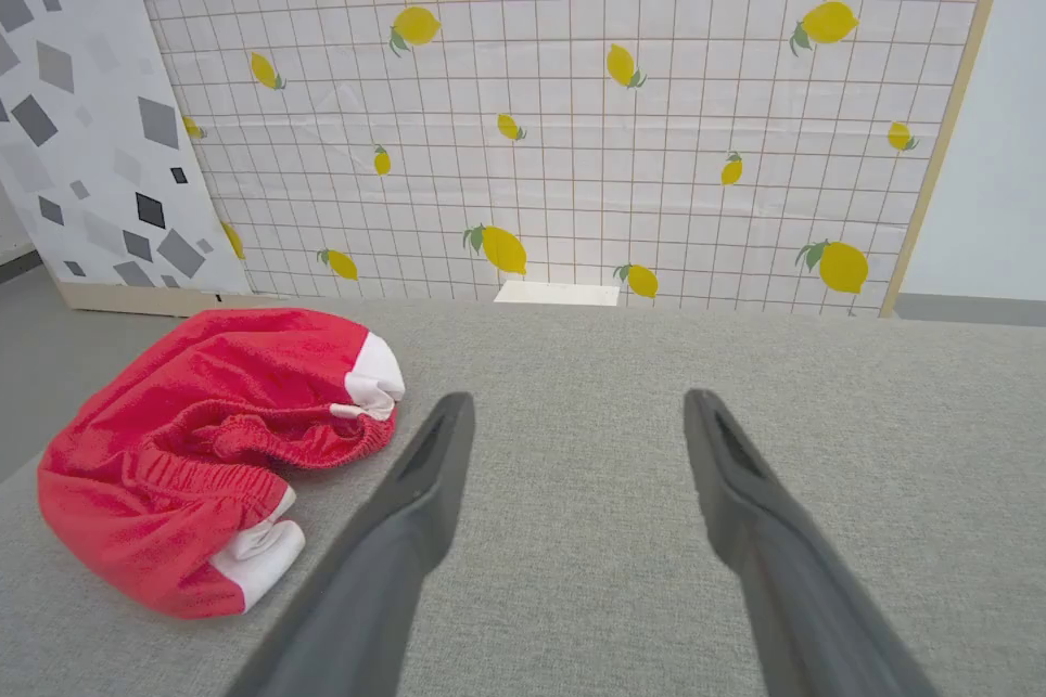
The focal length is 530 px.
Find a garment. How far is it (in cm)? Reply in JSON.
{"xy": [268, 388], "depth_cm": 27.9}
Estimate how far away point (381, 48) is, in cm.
73.4
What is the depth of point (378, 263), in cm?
93.2
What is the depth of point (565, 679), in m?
0.195
